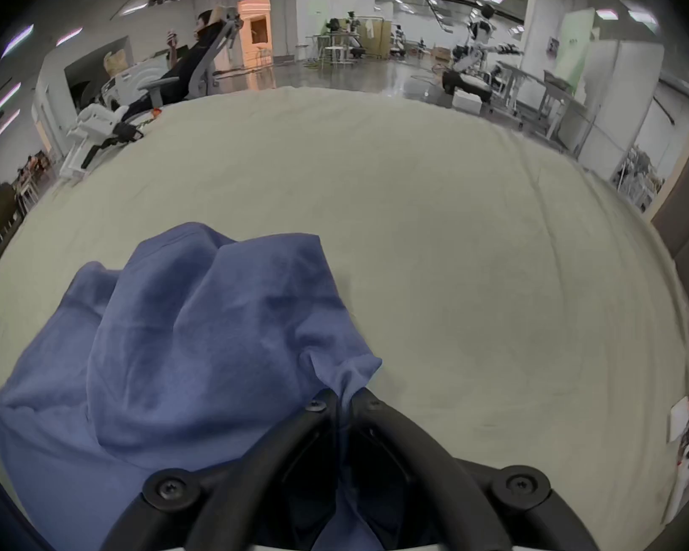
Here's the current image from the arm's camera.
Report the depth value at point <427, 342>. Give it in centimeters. ~12.1 cm
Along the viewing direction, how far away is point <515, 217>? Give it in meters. ~0.187 m
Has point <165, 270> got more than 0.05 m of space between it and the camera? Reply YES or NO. YES
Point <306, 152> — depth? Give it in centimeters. ~23.7 cm
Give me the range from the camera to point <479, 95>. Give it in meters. ~2.144 m
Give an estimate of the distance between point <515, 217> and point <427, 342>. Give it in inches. ~6.4 in
